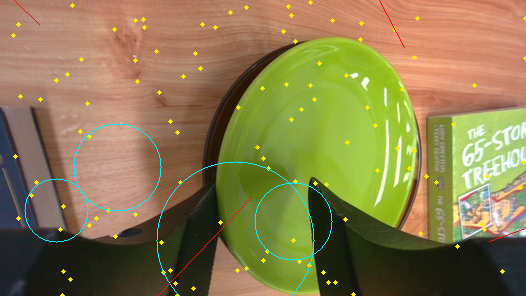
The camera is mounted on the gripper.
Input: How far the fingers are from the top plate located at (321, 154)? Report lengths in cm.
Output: 4.0
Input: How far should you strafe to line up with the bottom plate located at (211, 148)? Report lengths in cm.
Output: 3.2 left
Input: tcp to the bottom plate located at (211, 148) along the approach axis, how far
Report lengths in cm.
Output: 1.8
